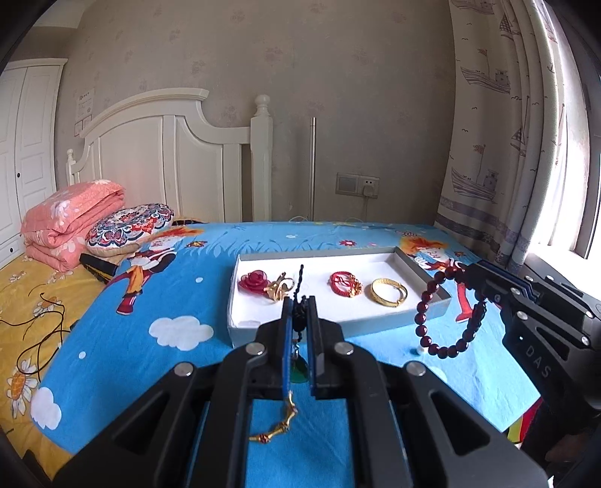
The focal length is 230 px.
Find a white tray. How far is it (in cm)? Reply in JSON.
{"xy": [357, 261], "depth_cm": 40.4}
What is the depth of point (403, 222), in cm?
92.8
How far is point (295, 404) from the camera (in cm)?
17.5
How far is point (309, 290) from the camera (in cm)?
33.5
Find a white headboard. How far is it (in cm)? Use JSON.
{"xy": [153, 143], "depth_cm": 85.2}
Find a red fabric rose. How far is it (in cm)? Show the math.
Position in the image: (253, 282)
Edges: (242, 275), (266, 285)
Apparent span = sqrt((266 - 242)**2 + (285 - 275)**2) = 26 px
Physical span ~ 3.8 cm
Distance = focal length * physical span / apparent span = 230 * 3.8 / 26 = 33.6 cm
